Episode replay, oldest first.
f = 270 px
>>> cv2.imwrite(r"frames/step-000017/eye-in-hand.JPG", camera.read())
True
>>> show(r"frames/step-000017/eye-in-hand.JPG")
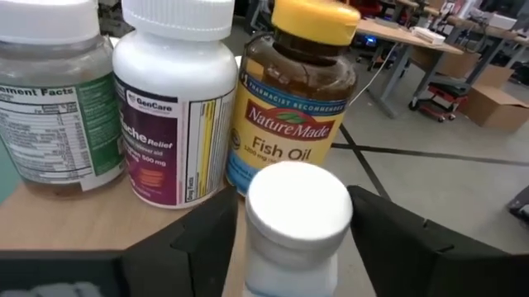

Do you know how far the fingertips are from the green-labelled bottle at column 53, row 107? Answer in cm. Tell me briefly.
12.7 centimetres from the fingertips.
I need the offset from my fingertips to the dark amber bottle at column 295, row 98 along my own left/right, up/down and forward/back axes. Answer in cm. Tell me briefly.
Looks like 0.6 centimetres right, 3.0 centimetres up and 5.2 centimetres forward.
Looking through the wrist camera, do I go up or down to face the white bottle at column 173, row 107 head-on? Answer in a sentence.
Camera frame says up.
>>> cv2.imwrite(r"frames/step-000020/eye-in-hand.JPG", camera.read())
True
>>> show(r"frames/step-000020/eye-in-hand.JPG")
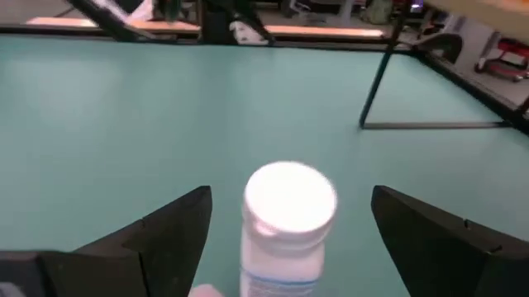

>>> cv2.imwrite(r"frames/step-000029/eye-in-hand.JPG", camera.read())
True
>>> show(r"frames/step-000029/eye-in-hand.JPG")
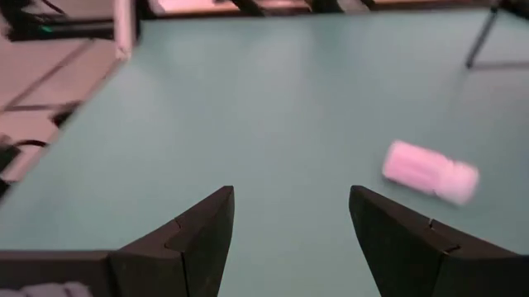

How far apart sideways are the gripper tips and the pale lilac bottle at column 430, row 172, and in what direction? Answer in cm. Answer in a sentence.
My estimate is 12.0 centimetres right.
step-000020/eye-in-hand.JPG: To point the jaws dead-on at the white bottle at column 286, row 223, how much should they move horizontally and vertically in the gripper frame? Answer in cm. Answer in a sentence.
0.2 centimetres left and 0.8 centimetres down should do it.
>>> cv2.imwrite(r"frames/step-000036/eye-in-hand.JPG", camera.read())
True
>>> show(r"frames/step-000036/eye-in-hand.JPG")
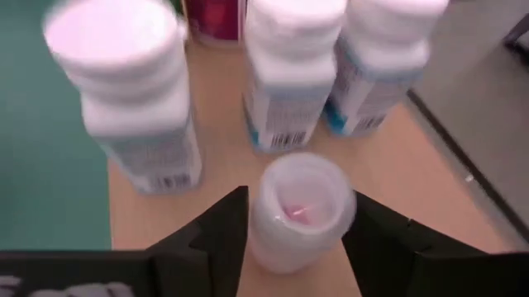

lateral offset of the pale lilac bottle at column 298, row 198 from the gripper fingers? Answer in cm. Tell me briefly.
Approximately 0.1 centimetres right.
